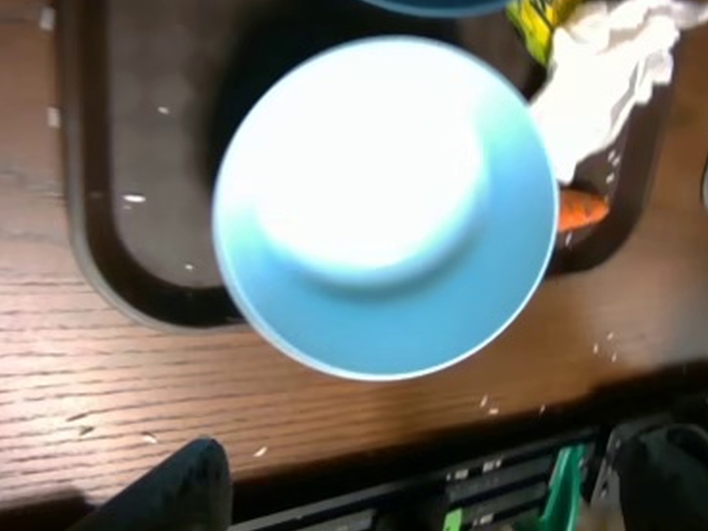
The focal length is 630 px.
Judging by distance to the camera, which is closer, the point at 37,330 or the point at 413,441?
the point at 37,330

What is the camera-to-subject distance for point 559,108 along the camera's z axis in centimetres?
29.5

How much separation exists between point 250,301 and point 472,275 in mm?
90

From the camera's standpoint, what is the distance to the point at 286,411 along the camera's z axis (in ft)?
0.978

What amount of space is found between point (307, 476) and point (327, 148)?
0.552 ft

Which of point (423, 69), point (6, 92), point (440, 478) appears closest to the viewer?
point (6, 92)

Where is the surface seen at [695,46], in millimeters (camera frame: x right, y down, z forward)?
(206, -133, 351)

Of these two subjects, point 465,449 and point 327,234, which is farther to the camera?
point 465,449

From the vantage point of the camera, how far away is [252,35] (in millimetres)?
231

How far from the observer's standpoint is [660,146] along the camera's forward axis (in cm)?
36.4

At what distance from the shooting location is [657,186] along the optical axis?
378 millimetres

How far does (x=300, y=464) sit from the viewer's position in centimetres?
31.2

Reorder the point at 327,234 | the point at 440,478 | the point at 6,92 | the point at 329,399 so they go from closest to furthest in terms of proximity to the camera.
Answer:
the point at 6,92 < the point at 327,234 < the point at 329,399 < the point at 440,478

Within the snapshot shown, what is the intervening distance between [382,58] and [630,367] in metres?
0.316

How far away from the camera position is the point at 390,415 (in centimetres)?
33.1

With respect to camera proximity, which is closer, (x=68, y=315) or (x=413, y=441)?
(x=68, y=315)

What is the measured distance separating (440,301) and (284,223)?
6.9 cm

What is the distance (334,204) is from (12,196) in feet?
0.358

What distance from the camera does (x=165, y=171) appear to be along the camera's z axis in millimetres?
234

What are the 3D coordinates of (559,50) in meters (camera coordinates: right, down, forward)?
(0.097, -0.101, 0.282)

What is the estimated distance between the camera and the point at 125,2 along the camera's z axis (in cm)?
20.9

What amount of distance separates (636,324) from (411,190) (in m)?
0.248

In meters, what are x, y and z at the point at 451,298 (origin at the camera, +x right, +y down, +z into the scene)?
(0.040, 0.013, 0.252)
